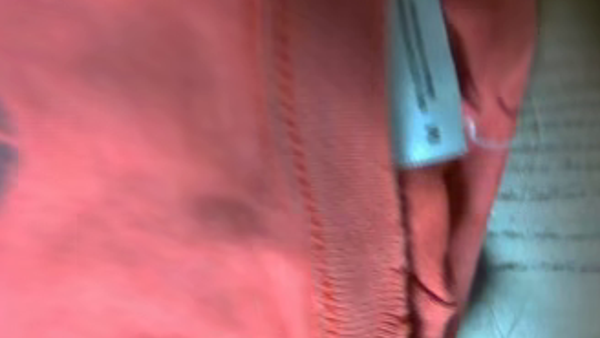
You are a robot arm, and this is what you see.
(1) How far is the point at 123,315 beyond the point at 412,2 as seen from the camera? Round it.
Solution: 7 centimetres.
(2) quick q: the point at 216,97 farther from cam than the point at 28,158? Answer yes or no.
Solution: No.
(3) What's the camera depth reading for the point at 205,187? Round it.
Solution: 15 centimetres.
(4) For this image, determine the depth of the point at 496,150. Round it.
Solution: 12 centimetres.
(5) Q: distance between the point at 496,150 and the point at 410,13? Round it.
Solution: 3 centimetres.
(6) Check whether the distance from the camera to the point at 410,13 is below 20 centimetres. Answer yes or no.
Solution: Yes.
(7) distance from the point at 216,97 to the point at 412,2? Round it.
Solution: 5 centimetres.
